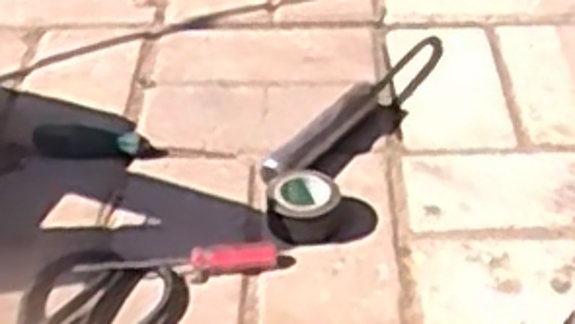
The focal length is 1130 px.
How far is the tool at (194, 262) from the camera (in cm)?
72.3
